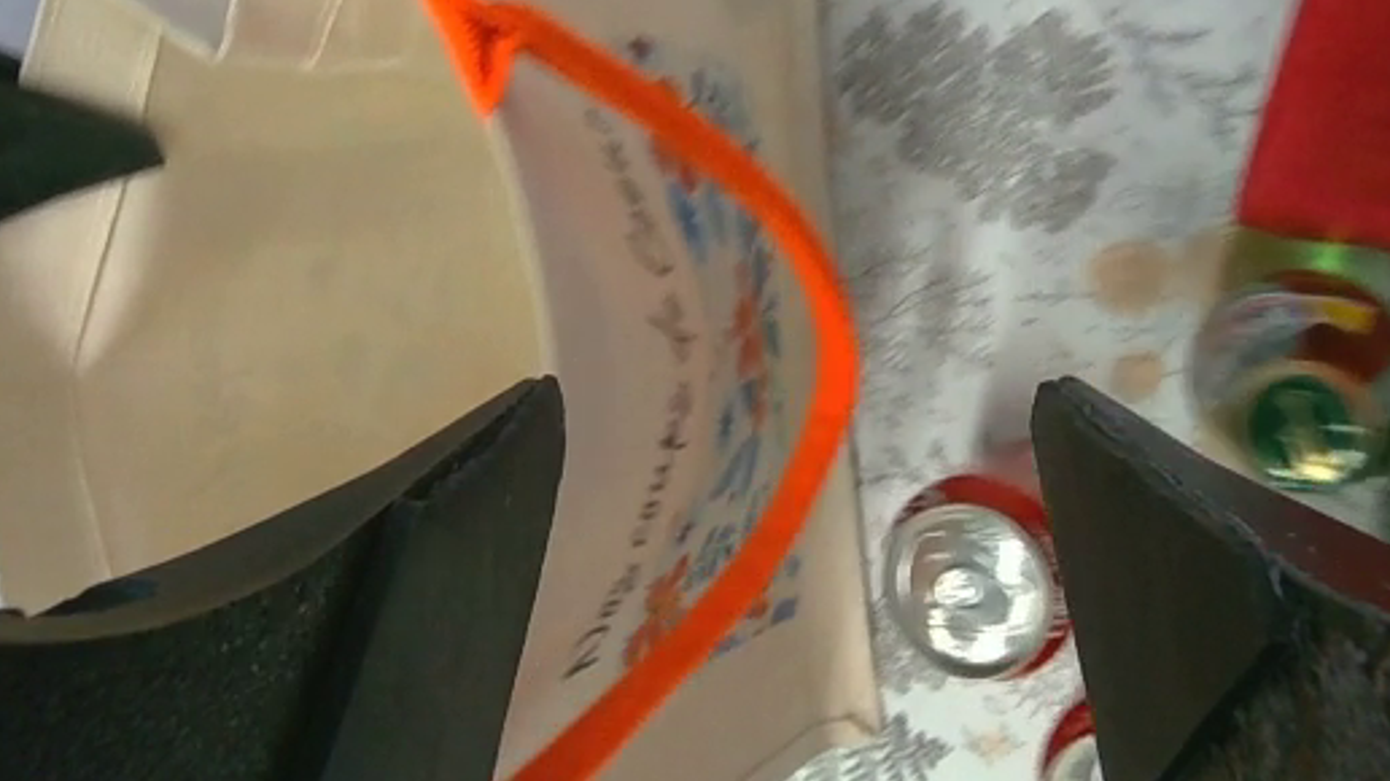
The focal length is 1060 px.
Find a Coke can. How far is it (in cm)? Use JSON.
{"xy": [971, 561], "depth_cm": 32.5}
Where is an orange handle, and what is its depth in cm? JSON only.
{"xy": [486, 36], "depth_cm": 23.6}
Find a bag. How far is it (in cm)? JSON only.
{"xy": [373, 238], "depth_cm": 38.7}
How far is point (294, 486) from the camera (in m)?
0.365
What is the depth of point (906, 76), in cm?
46.0
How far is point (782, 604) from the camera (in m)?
0.424
